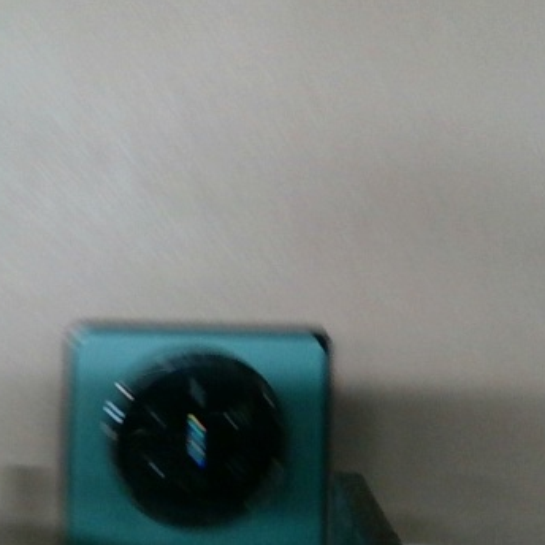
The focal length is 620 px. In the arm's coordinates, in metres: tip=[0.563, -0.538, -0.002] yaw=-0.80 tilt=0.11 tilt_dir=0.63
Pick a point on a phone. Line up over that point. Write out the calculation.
Phone: pixel (146, 541)
Where the gripper would land: (148, 486)
Offset right in the image ≈ -0.001 m
Offset up in the image ≈ -0.009 m
Image right, in the arm's axes = (cos(yaw), sin(yaw)) = (cos(-0.80), sin(-0.80)) = (0.697, -0.717)
Image up, in the arm's axes = (-sin(yaw), cos(yaw)) = (0.717, 0.697)
Move = offset right × image right + offset up × image up = -0.001 × (0.697, -0.717) + (-0.009) × (0.717, 0.697) = (-0.007, -0.006) m
Goal = tip + move = (0.563, -0.538) + (-0.007, -0.006) = (0.556, -0.544) m
Length of the move = √((-0.007)² + (-0.006)²) = 0.009 m
Lined up already (within 0.02 m)? 0.009 < 0.02, so yes
